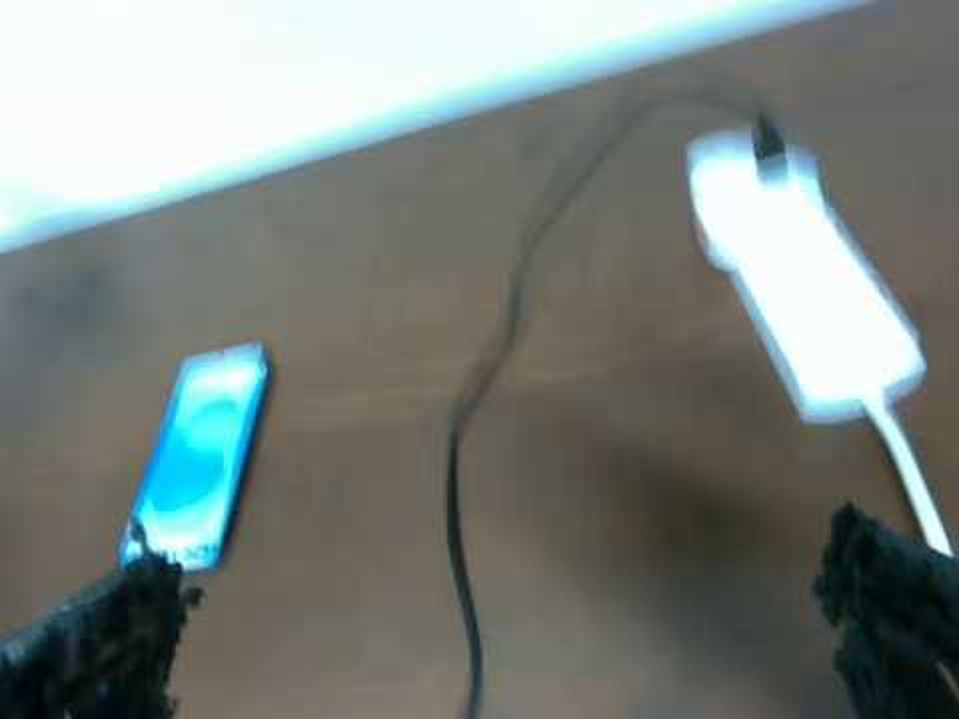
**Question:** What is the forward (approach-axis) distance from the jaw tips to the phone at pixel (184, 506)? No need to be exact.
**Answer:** Approx. 26 centimeters

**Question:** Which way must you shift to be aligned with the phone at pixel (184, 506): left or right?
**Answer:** Left

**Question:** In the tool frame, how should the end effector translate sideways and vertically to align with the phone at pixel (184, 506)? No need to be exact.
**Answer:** Left 18 centimeters / down 18 centimeters

